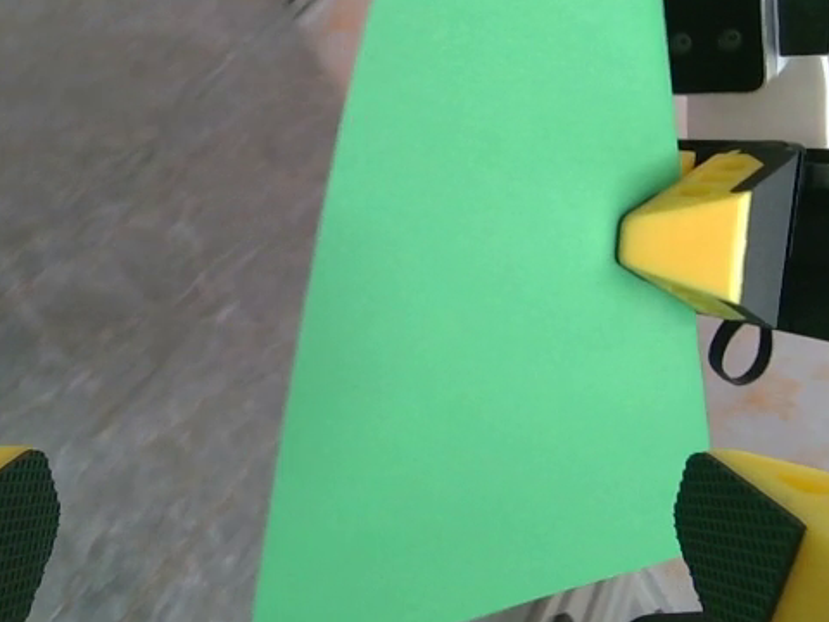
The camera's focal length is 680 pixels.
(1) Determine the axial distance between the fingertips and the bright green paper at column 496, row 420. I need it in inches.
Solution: 2.8in
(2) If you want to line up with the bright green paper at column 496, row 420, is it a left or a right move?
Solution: right
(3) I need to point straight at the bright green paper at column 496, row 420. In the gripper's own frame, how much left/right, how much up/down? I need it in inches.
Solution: 1.4in to the right, 2.1in down
